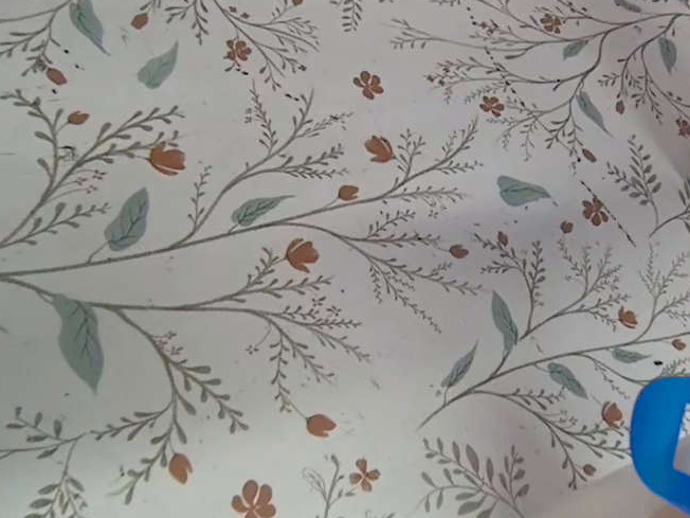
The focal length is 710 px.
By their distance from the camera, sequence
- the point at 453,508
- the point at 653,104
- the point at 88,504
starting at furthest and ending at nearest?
the point at 653,104 > the point at 453,508 > the point at 88,504

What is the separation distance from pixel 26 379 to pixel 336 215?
0.141 m

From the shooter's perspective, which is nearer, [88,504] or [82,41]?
[88,504]

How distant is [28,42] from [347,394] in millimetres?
210

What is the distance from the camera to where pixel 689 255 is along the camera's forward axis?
0.380m

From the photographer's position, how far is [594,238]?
36.9 centimetres

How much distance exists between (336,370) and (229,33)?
0.175 metres

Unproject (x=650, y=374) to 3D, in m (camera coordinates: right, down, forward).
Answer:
(0.152, 0.054, 0.339)

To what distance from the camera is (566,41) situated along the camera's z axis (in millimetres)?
433

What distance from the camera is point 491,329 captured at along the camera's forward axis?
13.00 inches

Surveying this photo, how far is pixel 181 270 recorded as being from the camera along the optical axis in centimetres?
31.0

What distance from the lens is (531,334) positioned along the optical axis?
1.097ft

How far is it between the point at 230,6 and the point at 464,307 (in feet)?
0.629

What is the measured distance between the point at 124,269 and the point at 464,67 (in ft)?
0.700

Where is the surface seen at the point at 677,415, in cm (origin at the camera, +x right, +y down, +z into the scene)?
(8.4, 3.7, 17.2)

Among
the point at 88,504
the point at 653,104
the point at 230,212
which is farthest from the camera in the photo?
the point at 653,104

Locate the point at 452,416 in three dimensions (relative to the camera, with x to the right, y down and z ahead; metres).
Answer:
(0.048, 0.065, 0.308)

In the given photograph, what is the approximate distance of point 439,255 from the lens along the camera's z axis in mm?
341

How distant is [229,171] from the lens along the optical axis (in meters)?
0.335

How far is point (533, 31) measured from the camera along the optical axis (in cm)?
42.9

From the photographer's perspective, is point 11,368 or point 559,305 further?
point 559,305

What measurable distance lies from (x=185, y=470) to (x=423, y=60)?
0.779ft

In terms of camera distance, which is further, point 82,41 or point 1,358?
point 82,41
